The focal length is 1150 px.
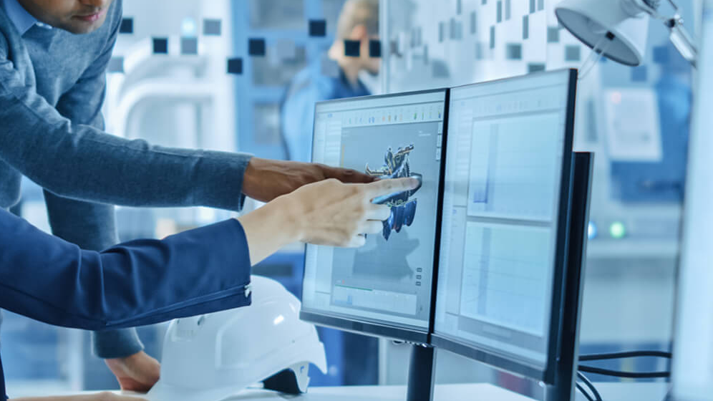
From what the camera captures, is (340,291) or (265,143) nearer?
(340,291)

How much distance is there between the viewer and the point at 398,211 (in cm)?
155

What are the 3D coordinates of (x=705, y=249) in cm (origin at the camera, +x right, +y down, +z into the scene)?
(27, 4, 88)

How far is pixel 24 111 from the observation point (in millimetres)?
1765

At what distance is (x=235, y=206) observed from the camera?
1607 mm

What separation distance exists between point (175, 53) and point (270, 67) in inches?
10.1

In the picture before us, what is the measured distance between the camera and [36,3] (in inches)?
75.8

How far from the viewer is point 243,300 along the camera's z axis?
4.39 ft

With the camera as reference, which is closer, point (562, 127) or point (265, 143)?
point (562, 127)

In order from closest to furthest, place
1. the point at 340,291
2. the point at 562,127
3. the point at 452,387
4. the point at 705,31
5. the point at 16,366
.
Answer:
1. the point at 705,31
2. the point at 562,127
3. the point at 340,291
4. the point at 452,387
5. the point at 16,366

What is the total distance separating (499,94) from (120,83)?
186 cm

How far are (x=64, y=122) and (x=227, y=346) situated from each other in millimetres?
423

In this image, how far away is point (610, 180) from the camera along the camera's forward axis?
2.21 metres

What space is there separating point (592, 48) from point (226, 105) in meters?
1.76

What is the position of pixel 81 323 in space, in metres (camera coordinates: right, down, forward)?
(-0.29, 0.13, 1.24)

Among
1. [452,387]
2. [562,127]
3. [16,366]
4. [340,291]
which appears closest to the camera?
[562,127]

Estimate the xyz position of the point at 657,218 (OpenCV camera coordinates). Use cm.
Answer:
(53, 3, 203)

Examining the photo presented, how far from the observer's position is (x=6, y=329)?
3.11m

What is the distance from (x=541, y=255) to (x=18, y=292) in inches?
21.6

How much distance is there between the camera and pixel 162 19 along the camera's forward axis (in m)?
3.06

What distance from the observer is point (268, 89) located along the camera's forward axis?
312 centimetres

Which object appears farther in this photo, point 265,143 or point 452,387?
point 265,143

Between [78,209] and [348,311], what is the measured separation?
75cm
